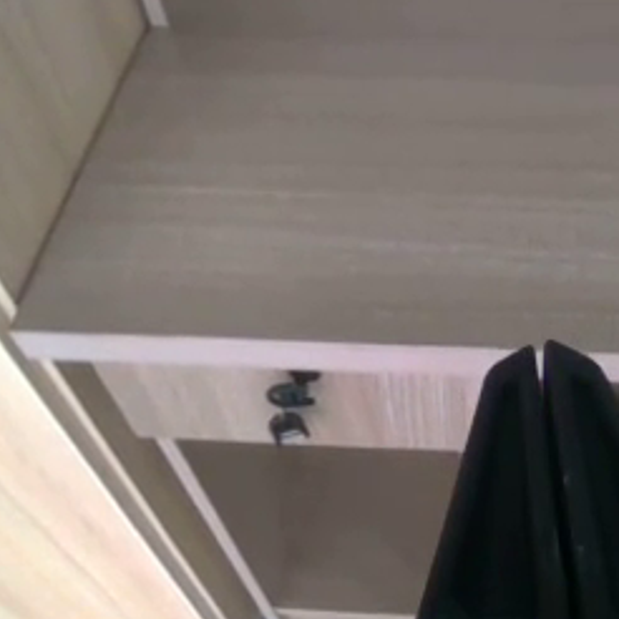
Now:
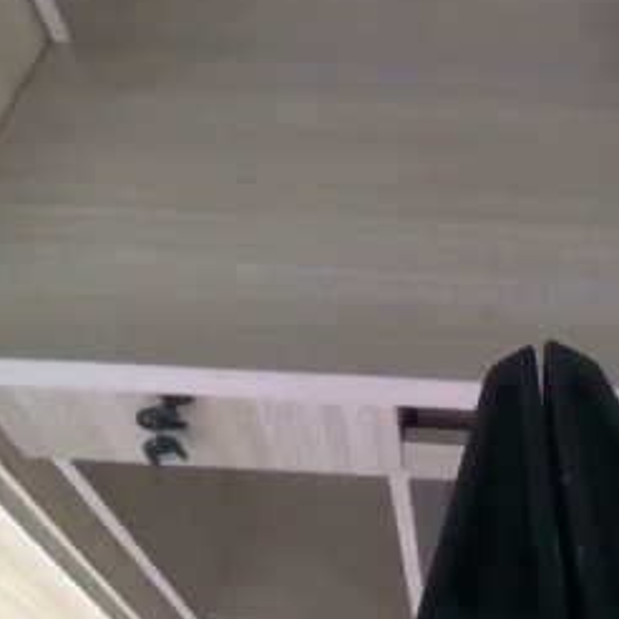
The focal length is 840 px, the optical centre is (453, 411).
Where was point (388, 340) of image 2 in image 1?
[522, 315]
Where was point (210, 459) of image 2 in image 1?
[326, 436]
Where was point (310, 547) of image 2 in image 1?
[375, 531]
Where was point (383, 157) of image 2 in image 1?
[493, 136]
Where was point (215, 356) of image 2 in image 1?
[353, 331]
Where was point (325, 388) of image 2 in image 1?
[463, 362]
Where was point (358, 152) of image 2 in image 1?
[468, 132]
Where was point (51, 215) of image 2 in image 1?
[172, 195]
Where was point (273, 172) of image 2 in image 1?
[386, 152]
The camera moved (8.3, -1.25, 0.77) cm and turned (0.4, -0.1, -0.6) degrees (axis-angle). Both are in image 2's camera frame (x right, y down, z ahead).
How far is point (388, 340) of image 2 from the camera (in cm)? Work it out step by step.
In image 1: (522, 315)
Lens distortion: small
With the camera's turn undone = (522, 315) rotated by (-0.4, 0.1, 0.6) degrees = (524, 322)
Disparity in x = 524 − 388 = 136 px
Pixels from centre = 524 − 453 = 71 px
Depth = (focal length × move right − pixels from centre × move ahead) ÷ disparity = (840 × 8.3 − 71 × 0.77) ÷ 136 = (6972 − 54.67) ÷ 136 = 6917.33 ÷ 136 = 50.9 cm
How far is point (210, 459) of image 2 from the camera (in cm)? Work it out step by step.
In image 1: (326, 436)
Lens distortion: small
With the camera's turn undone = (326, 436) rotated by (-0.4, 0.1, 0.6) degrees = (327, 441)
Disparity in x = 327 − 210 = 117 px
Pixels from centre = 327 − 453 = -126 px
Depth = (focal length × move right − pixels from centre × move ahead) ÷ disparity = (840 × 8.3 − (-126) × 0.77) ÷ 117 = (6972 − (-97.02)) ÷ 117 = 7069.02 ÷ 117 = 60.4 cm
